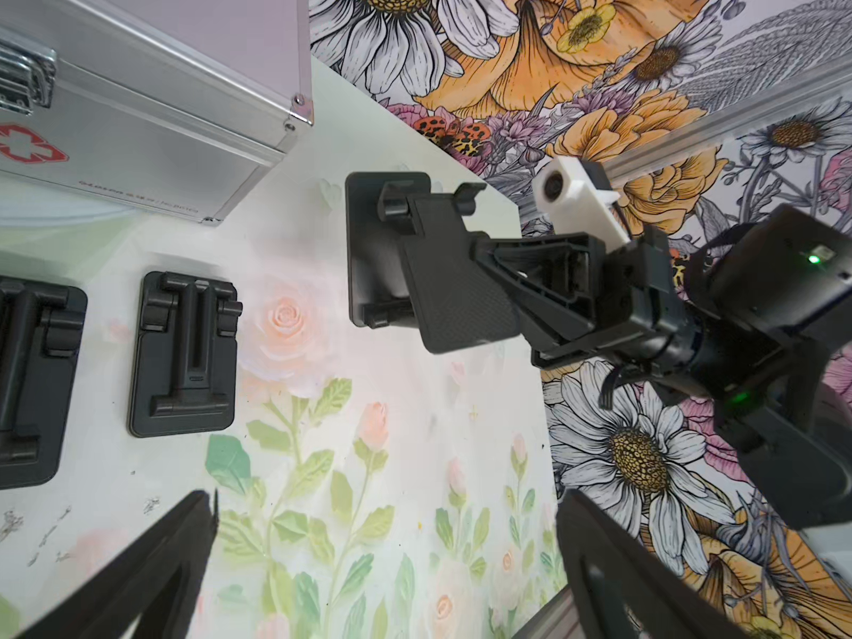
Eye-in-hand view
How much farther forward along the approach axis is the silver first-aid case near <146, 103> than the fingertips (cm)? 14.8 cm
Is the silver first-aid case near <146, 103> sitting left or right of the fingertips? Left
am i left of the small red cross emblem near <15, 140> Nope
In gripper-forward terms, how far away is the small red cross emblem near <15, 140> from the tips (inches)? 6.2 in
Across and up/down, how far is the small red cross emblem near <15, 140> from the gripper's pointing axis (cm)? Left 21.1 cm / up 7.6 cm
